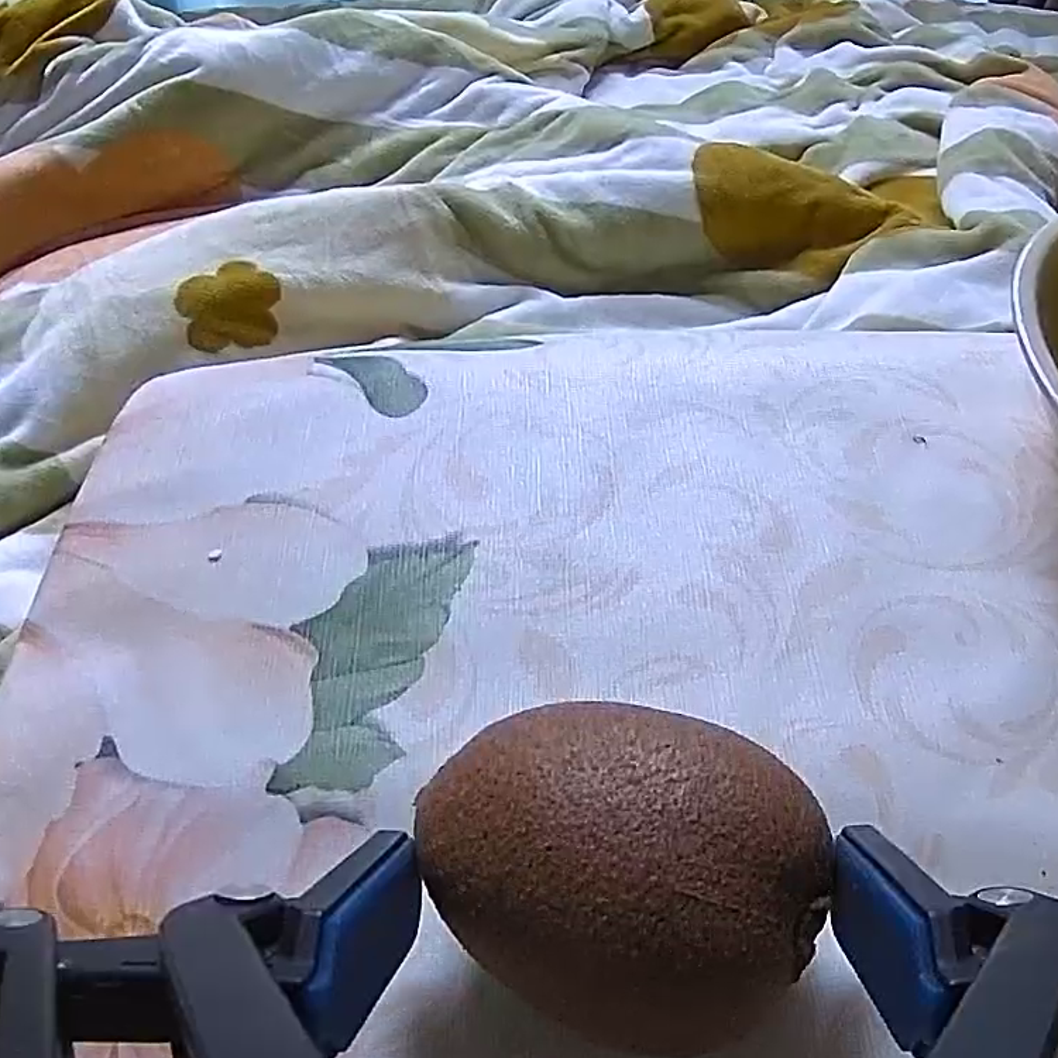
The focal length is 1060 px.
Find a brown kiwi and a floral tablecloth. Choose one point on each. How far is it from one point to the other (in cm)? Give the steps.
Brown kiwi: pixel (627, 856), depth: about 12.5 cm
Floral tablecloth: pixel (768, 504), depth: about 23.5 cm
Offset across the image: about 6.3 cm
Depth offset = 23.5 - 12.5 = 11.0 cm
Distance = sqrt(offset across the image^2 + depth offset^2) = sqrt(6.3^2 + 11.0^2) = 12.7 cm
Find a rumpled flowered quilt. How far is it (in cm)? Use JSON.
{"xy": [62, 222], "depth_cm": 64.2}
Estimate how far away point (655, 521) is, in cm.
23.2
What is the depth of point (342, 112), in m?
0.72
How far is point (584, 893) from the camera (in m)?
0.12
